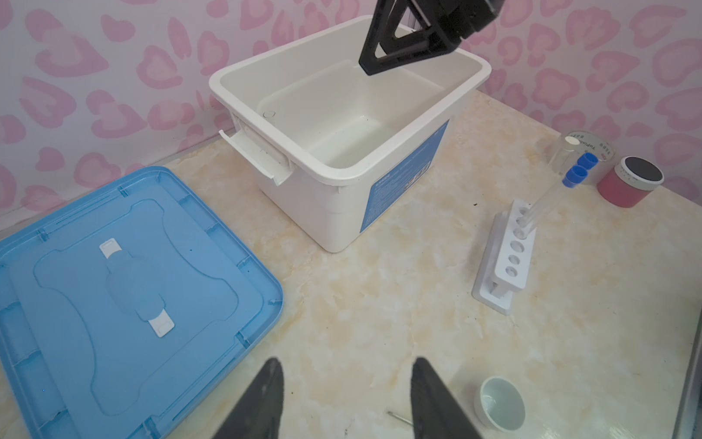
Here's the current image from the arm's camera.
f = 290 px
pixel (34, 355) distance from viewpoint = 30.6 cm
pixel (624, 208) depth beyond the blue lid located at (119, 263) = 13.6 cm
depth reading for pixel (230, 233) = 40.7 cm
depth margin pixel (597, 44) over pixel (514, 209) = 14.3 cm
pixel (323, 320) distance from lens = 36.1 cm
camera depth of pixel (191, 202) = 43.9 cm
